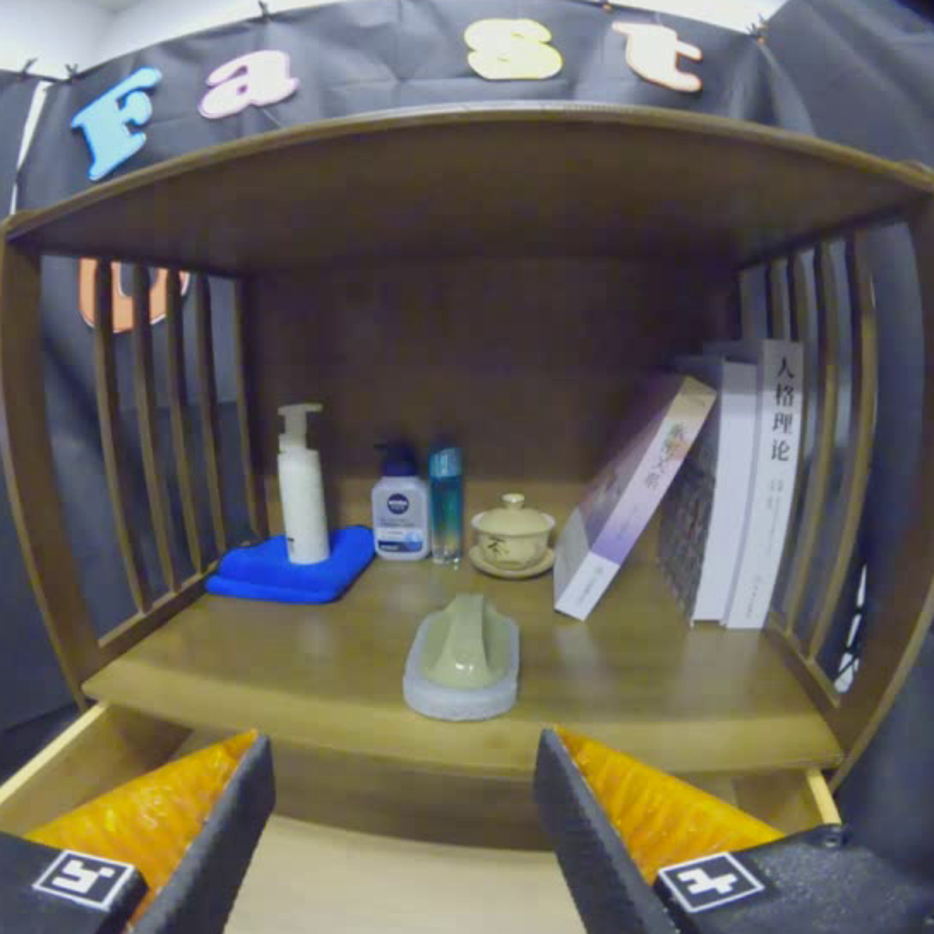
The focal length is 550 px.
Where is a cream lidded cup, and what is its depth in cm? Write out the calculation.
Pixel: (513, 537)
Edges: (471, 533), (555, 538)
Apparent size = √((555 - 471)² + (538 - 533)²) = 84 px
Actual size ≈ 8.2 cm
Depth = focal length · actual size / apparent size = 550 · 8.2 / 84 = 53.7 cm
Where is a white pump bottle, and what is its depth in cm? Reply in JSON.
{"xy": [302, 485], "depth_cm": 54.3}
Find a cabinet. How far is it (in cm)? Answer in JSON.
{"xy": [487, 191], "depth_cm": 29.6}
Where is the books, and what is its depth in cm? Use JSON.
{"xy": [736, 482], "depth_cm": 37.1}
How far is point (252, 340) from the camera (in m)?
0.576
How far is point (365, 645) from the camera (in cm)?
42.1
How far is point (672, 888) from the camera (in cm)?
6.0
